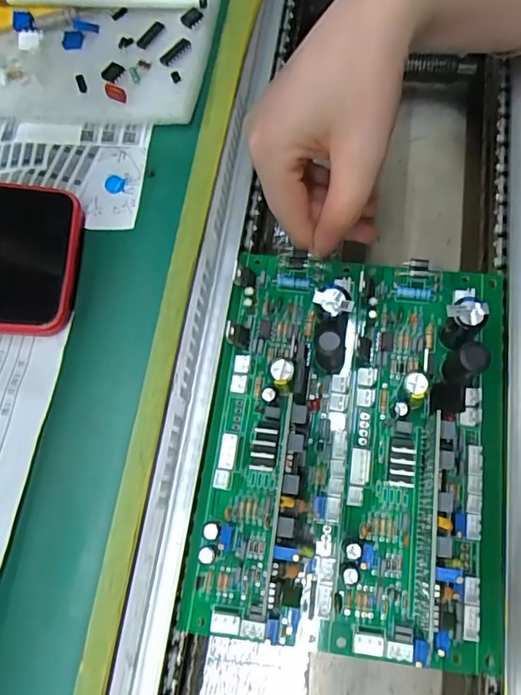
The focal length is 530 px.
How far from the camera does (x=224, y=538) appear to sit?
0.226 metres

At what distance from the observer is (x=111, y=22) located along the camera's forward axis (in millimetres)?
308

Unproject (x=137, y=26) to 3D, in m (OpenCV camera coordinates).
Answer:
(-0.069, -0.183, 0.304)

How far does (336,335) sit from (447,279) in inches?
2.82

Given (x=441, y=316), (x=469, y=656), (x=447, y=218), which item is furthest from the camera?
(x=447, y=218)

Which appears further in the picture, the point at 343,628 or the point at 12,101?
the point at 12,101

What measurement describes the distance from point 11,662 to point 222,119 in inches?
10.58

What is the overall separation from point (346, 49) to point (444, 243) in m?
0.202

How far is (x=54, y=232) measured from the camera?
0.266m

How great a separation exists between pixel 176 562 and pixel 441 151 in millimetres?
349

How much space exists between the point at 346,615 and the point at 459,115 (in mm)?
376

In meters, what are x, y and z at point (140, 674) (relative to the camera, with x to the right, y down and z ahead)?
(-0.048, 0.132, 0.218)

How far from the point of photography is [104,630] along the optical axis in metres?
0.215

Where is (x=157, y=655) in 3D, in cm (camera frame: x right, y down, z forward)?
(-4.2, 12.7, 22.3)

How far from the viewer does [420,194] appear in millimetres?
394

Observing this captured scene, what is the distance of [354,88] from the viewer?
21.9 centimetres

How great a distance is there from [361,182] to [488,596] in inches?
7.45

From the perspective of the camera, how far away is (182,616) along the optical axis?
23.0cm

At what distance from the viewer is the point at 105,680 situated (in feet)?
0.693

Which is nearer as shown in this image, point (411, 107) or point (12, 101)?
point (12, 101)

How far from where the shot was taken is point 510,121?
28.6cm

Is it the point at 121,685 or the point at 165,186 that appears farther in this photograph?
the point at 165,186

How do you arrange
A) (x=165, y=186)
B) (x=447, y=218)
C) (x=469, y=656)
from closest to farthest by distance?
1. (x=469, y=656)
2. (x=165, y=186)
3. (x=447, y=218)
